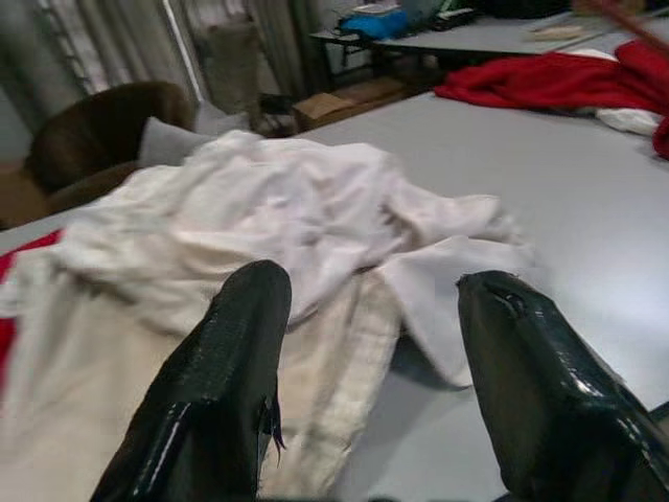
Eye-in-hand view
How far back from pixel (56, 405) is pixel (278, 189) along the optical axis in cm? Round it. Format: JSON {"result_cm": 6}
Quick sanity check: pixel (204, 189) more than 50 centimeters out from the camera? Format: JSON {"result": false}
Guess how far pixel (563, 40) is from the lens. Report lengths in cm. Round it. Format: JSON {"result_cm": 97}
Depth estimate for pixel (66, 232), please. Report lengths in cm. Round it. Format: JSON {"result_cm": 36}
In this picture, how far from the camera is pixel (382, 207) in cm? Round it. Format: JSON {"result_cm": 33}
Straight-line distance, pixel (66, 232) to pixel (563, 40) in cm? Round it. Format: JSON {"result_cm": 108}
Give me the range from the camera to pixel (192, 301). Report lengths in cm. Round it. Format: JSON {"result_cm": 28}
